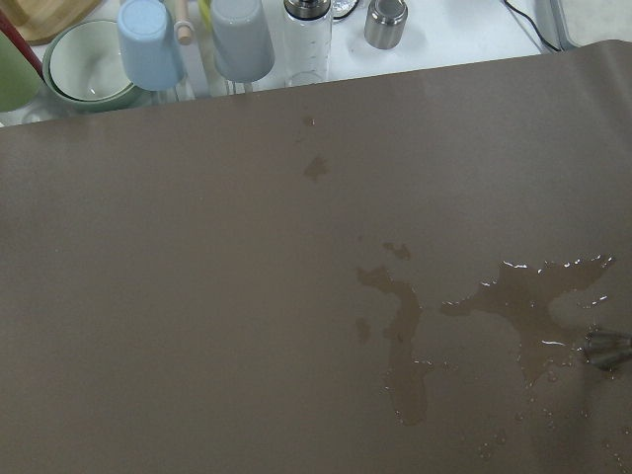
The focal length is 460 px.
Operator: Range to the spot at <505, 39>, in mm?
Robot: 698
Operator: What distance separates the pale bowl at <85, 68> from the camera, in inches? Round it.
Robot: 25
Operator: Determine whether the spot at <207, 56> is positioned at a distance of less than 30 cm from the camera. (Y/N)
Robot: N.
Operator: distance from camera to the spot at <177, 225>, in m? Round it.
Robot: 0.48
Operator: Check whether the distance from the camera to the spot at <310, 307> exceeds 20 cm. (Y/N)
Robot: Y.
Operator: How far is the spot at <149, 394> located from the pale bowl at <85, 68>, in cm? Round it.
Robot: 46
